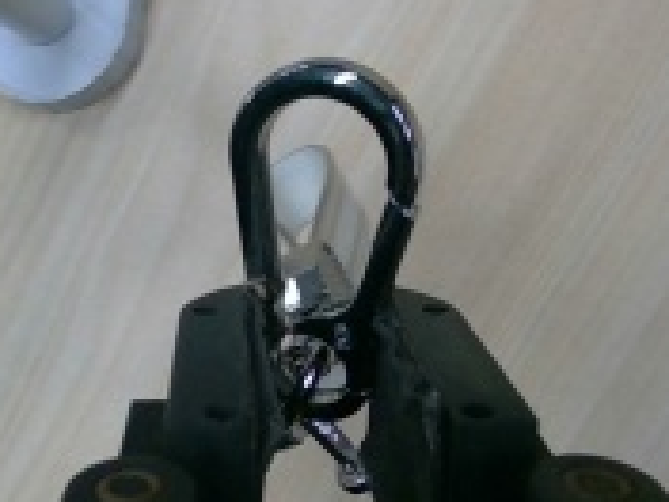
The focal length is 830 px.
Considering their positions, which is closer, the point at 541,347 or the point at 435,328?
the point at 435,328

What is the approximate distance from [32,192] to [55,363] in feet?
0.193

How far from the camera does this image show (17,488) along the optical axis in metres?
0.275

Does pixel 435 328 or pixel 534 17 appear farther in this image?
pixel 534 17

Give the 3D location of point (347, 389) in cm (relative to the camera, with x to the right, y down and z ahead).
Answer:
(0.2, 1.9, 11.0)

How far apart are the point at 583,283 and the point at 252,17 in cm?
13.4

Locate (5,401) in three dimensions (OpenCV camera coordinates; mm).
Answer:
(-114, 52, 274)

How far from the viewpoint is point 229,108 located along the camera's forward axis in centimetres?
27.0

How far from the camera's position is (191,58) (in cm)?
27.0

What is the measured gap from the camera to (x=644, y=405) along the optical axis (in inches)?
10.42

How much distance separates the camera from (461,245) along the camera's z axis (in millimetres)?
267

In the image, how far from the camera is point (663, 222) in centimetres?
26.4

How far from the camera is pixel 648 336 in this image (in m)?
0.264

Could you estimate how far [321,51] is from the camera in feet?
0.880

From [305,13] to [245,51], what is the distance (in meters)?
0.023

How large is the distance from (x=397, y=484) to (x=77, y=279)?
206mm

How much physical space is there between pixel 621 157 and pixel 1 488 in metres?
0.232

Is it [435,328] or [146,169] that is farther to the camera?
[146,169]

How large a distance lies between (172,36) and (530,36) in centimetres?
11.3

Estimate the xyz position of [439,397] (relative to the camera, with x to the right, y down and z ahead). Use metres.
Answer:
(0.010, 0.014, 0.081)

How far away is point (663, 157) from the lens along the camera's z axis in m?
0.264
